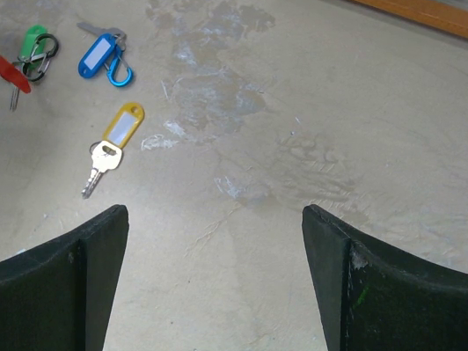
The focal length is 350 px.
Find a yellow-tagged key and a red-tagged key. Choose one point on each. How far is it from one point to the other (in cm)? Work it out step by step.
Yellow-tagged key: pixel (106, 154), depth ≈ 30.9 cm
Red-tagged key: pixel (4, 68), depth ≈ 29.4 cm
Gap across the image ≈ 11.2 cm
Depth gap = 30.9 − 29.4 = 1.5 cm
Distance = √(gap across the image² + depth gap²) = √(11.2² + 1.5²) = 11.3 cm
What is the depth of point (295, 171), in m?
0.290
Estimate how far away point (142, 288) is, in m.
0.283
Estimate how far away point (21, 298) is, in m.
0.069
